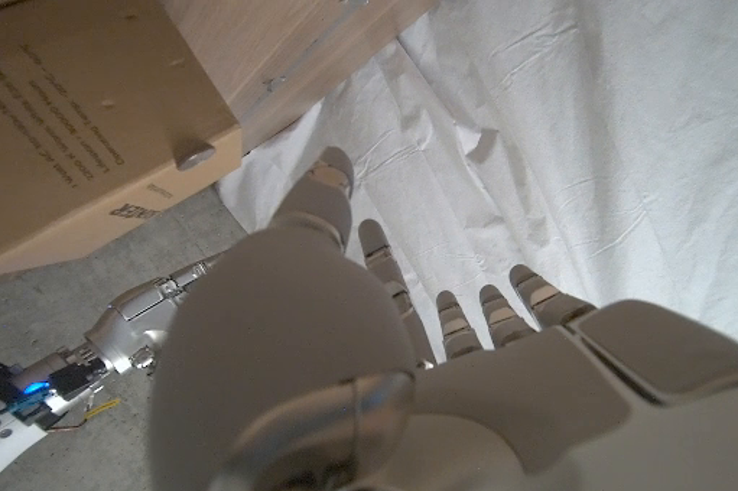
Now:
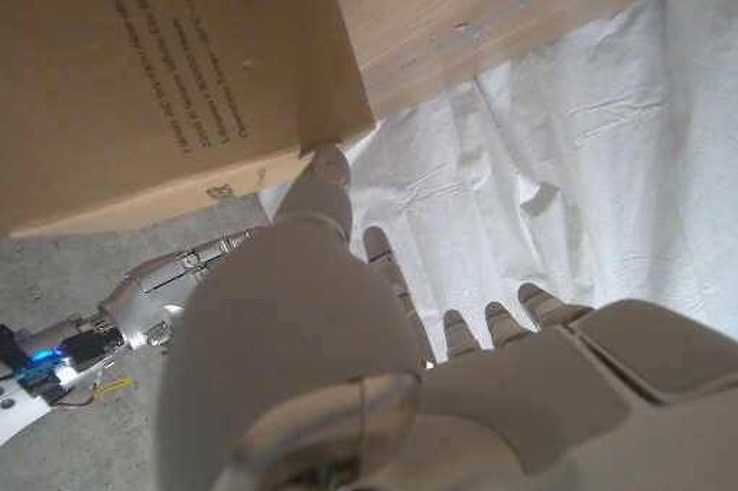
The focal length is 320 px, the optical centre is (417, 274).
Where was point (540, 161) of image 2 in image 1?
[476, 108]
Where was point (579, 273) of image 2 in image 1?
[531, 209]
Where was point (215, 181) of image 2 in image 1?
[111, 204]
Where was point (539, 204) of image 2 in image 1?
[483, 150]
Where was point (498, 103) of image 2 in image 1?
[426, 58]
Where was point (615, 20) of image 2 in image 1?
out of view
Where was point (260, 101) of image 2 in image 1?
[127, 131]
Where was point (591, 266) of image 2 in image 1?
[540, 200]
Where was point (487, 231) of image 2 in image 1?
[440, 188]
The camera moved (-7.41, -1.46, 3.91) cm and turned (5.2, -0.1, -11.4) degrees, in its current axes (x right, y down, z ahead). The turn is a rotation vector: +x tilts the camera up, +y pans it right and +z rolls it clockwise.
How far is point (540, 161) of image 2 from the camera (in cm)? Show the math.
Same point in image 1: (476, 108)
Lens distortion: small, but non-square pixels can throw off triangulation
Depth by eye: about 65.2 cm
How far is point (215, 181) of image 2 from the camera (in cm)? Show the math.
Same point in image 1: (111, 204)
Lens distortion: small
Without the rotation = (111, 204) rotated by (-5.2, 0.1, 11.4) degrees = (136, 177)
Shift in x = 136 - 215 = -79 px
Pixels from centre = 136 - 417 = -281 px
Depth = (focal length * move right - pixels from centre * move ahead) / shift = (320 * (-7.41) - (-281) * 3.91) / (-79) = (-2371.2 - (-1098.71)) / (-79) = -1272.49 / (-79) = 16.1 cm
